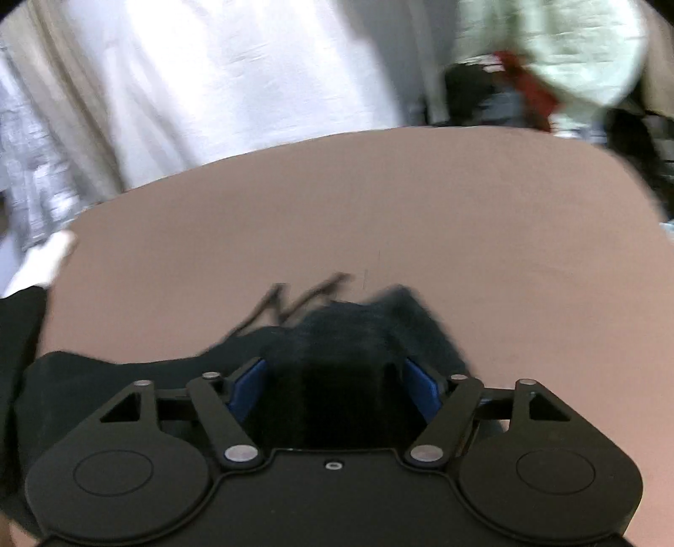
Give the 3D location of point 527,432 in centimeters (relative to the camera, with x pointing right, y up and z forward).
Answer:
(4.5, -3.3, 5.7)

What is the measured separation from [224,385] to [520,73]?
0.96 m

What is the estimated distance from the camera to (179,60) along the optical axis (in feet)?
1.67

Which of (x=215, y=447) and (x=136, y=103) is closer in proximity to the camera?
(x=215, y=447)

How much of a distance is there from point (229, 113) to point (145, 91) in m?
0.30

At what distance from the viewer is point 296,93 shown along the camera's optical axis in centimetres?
58.5

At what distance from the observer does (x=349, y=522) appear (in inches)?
1.53

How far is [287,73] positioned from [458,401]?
0.70 metres

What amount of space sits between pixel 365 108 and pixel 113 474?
29.01 inches

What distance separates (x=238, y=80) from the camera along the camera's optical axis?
555mm

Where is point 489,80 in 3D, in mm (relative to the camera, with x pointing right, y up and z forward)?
(417, 564, 620)

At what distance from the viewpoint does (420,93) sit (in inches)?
27.49

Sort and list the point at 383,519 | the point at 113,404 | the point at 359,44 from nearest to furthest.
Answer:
the point at 383,519, the point at 113,404, the point at 359,44

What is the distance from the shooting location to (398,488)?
0.05m

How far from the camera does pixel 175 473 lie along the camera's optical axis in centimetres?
4.5

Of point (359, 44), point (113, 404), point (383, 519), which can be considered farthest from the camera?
point (359, 44)

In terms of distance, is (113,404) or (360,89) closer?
(113,404)

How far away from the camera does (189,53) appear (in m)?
0.50

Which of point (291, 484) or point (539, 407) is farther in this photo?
point (539, 407)

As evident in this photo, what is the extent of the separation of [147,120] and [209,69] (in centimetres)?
29.9

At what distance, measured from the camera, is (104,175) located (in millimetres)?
1001

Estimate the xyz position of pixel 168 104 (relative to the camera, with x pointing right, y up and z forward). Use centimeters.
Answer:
(-41.2, 46.2, 59.5)

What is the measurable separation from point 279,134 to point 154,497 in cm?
73.5
